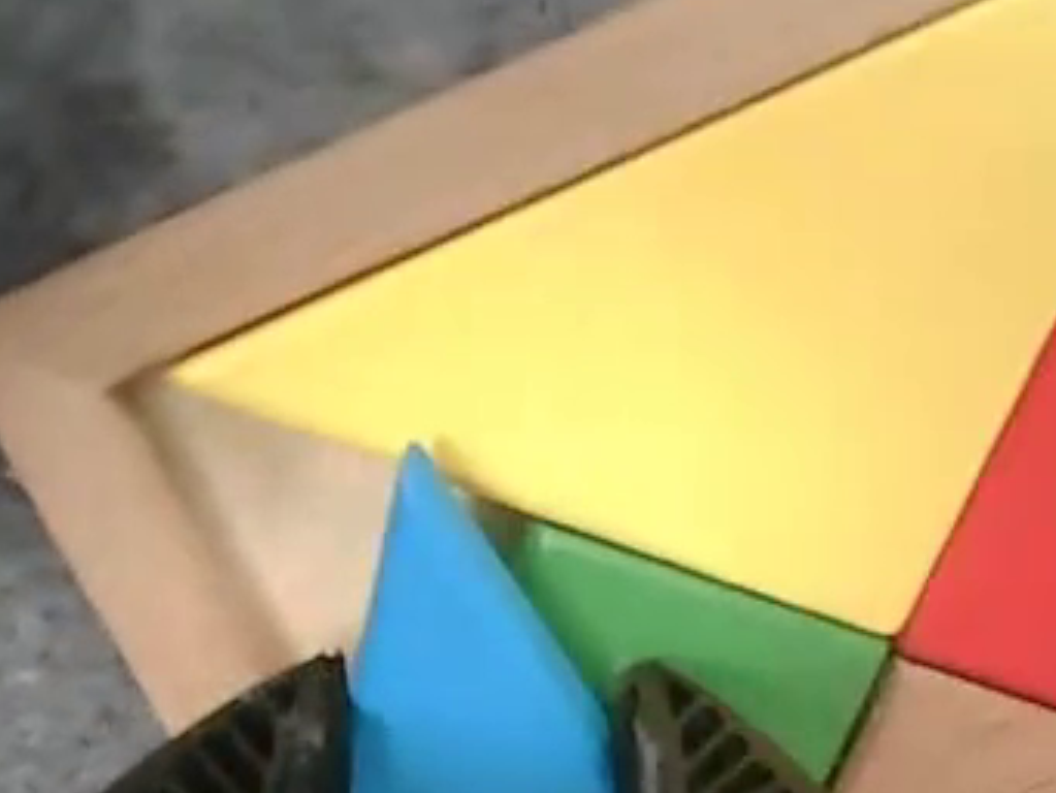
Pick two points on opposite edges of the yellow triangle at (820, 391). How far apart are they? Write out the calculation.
Physical size ≈ 4.8 cm
Opposite edges: (702, 128), (914, 600)
Size in pixels = √((914 − 702)² + (600 − 128)²) = 517 px
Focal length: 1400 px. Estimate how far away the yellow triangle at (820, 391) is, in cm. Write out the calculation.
Distance from the camera = focal length × physical size / size in pixels = 1400 × 4.8 / 517 = 13.0 cm
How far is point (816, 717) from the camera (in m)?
0.134
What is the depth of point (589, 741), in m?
0.119
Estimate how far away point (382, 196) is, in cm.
11.7
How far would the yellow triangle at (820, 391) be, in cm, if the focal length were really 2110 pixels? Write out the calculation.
Distance from the camera = focal length × physical size / size in pixels = 2110 × 4.8 / 517 = 19.6 cm
